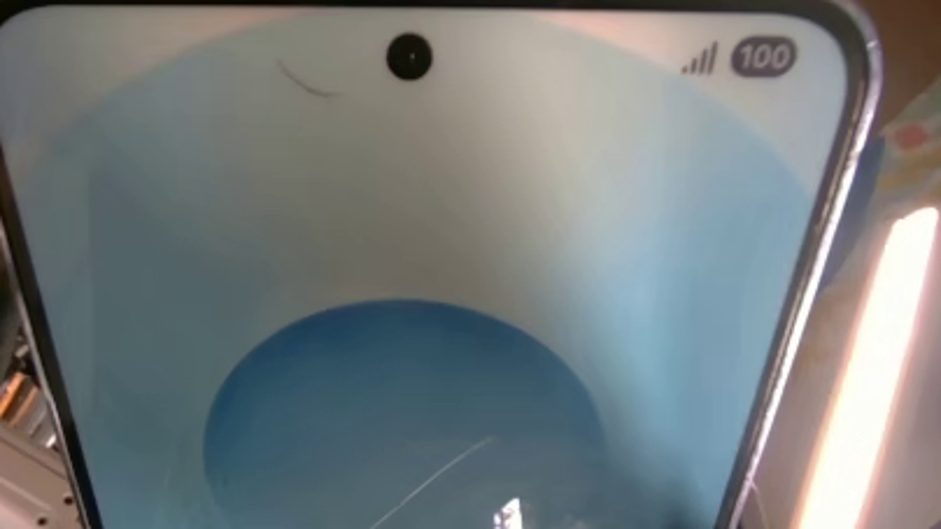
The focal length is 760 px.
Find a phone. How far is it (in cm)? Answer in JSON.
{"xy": [418, 215], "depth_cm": 6.3}
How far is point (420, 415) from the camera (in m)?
0.073
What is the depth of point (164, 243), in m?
0.065
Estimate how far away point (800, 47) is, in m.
0.056
